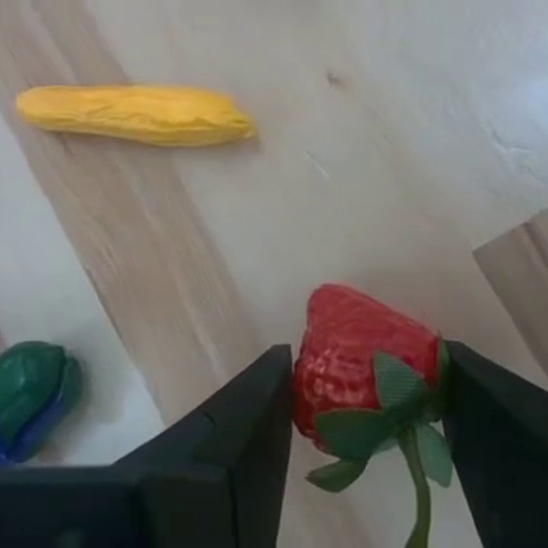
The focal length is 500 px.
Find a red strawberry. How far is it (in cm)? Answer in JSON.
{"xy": [360, 366], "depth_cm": 9.1}
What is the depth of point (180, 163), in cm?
12.6
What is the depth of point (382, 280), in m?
0.114
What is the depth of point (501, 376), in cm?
8.5
